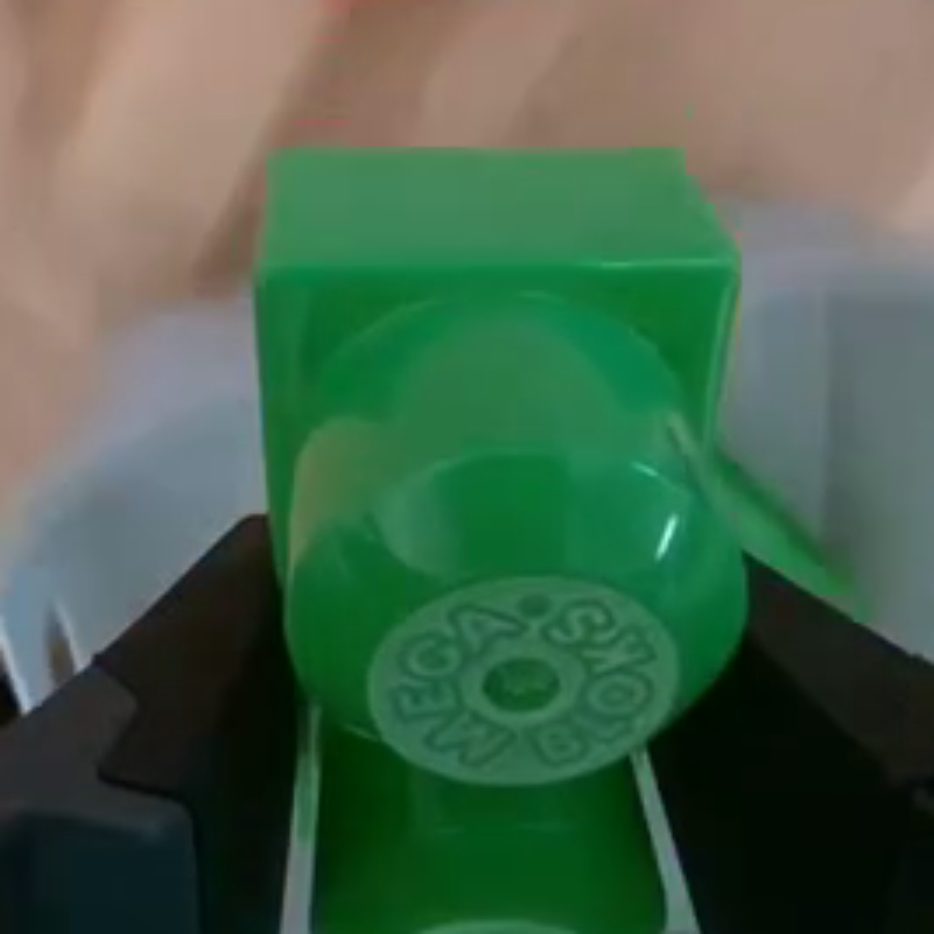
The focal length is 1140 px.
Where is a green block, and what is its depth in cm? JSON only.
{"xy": [498, 515], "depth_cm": 6.4}
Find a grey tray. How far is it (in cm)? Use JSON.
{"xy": [911, 442], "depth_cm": 25.8}
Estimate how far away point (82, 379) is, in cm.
25.5
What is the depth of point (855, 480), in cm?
28.4
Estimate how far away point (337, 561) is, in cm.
6.7
